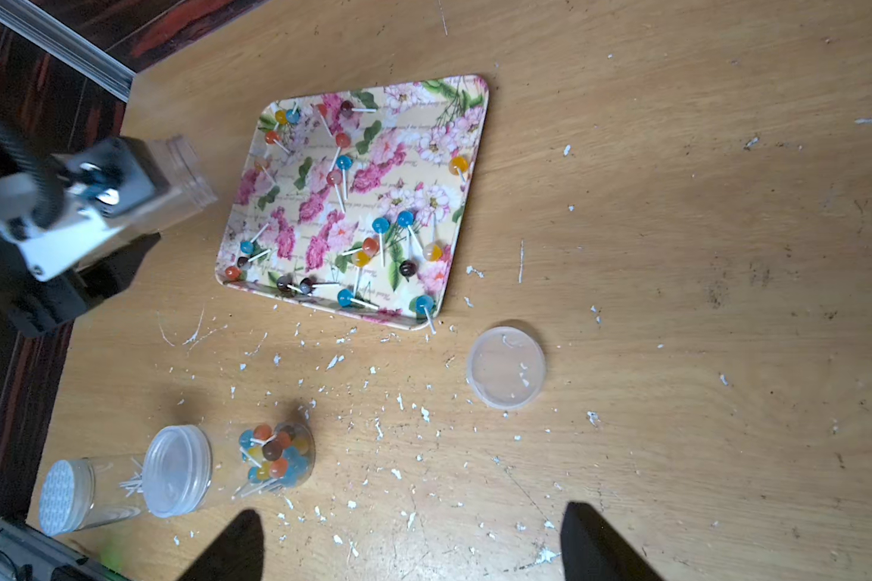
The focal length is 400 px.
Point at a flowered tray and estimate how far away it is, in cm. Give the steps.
Location: (411, 127)
Opposite edges: (323, 310), (375, 87)
Apparent span = sqrt((375 - 323)^2 + (310 - 87)^2) = 229 px
Actual span ≈ 21.5 cm
Distance = focal length * actual span / apparent span = 400 * 21.5 / 229 = 37.6 cm
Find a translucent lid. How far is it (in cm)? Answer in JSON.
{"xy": [66, 493], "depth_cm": 32.3}
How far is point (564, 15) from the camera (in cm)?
33.0
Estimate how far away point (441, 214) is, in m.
0.344
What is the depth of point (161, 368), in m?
0.502
